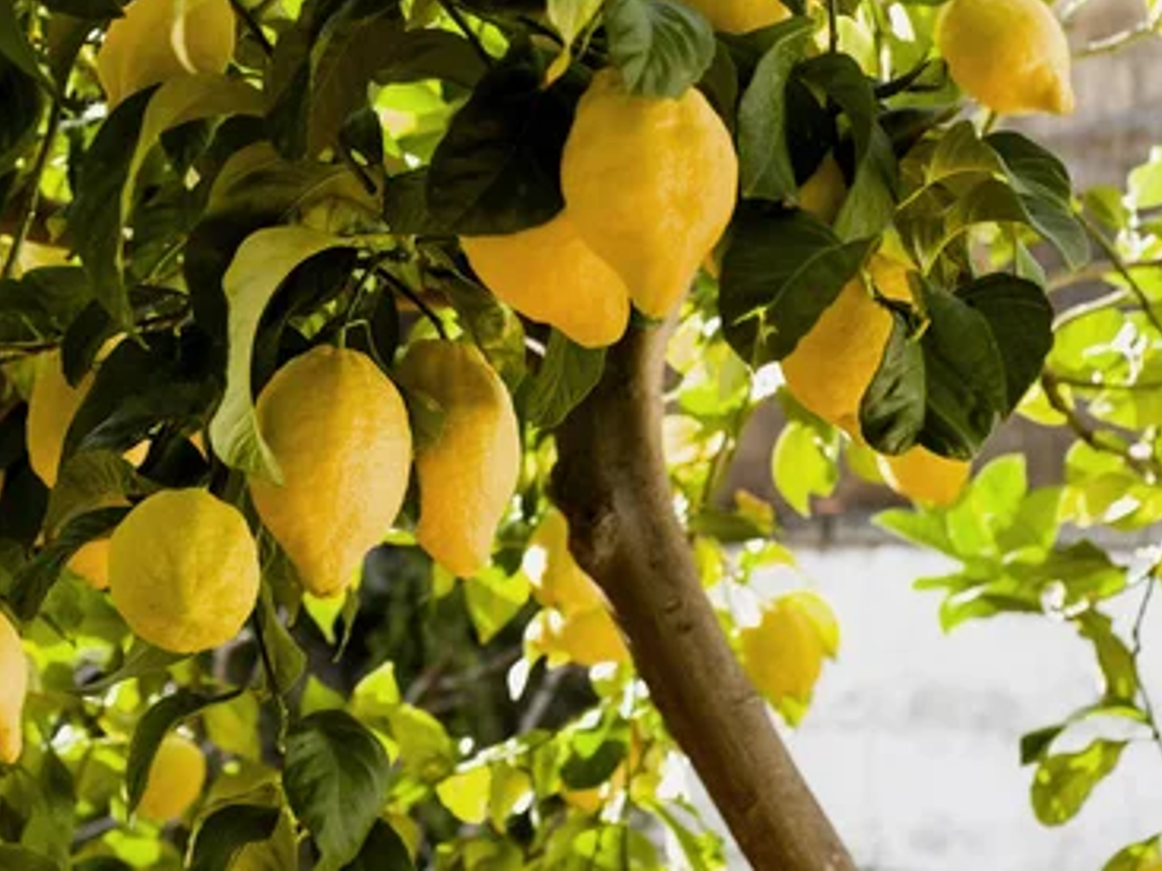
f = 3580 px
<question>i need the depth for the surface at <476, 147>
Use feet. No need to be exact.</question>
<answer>4</answer>
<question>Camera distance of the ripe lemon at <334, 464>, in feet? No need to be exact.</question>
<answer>5</answer>
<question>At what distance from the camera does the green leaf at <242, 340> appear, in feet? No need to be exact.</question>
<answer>4</answer>
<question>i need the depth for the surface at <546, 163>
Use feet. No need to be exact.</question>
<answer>4</answer>
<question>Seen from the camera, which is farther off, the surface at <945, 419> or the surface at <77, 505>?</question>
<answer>surface at <77, 505></answer>
